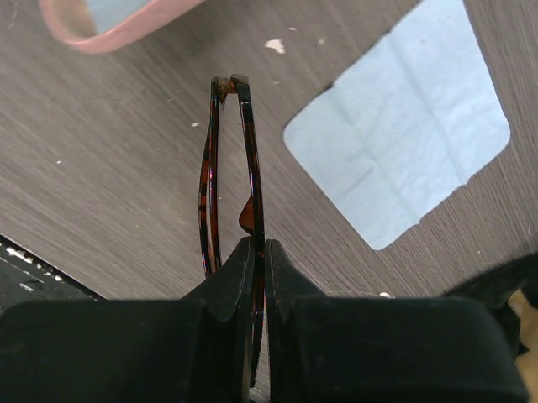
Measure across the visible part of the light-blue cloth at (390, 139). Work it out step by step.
Actual size ≈ 13.5 cm
Endpoints: (327, 195), (482, 58)
Size in the image = √((482 − 327)² + (195 − 58)²) = 207 px
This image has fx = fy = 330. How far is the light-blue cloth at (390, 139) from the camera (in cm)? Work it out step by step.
Distance = focal length × actual size / size in the image = 330 × 13.5 / 207 = 21.5 cm
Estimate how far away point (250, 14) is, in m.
0.172
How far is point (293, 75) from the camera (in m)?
0.192
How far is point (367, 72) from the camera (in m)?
0.201
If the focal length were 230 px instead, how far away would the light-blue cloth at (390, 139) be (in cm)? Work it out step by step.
Distance = focal length × actual size / size in the image = 230 × 13.5 / 207 = 15.0 cm
